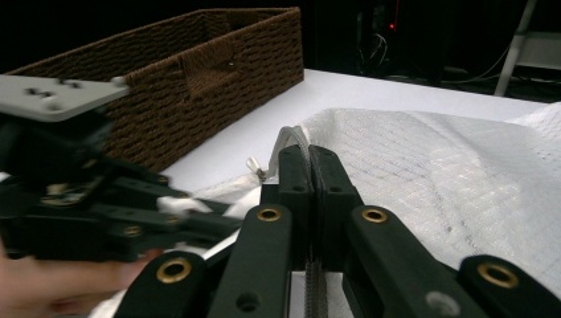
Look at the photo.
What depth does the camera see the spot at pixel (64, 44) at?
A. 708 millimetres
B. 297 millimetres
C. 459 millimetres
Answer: A. 708 millimetres
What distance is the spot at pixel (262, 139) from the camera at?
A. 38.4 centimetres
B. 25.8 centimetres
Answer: A. 38.4 centimetres
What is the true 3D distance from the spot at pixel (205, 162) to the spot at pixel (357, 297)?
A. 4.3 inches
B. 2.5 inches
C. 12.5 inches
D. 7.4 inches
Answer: C. 12.5 inches
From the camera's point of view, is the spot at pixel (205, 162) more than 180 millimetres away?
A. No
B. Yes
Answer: B. Yes
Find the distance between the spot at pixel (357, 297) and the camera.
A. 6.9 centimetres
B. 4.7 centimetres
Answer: A. 6.9 centimetres
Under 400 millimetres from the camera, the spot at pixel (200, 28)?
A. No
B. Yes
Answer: A. No
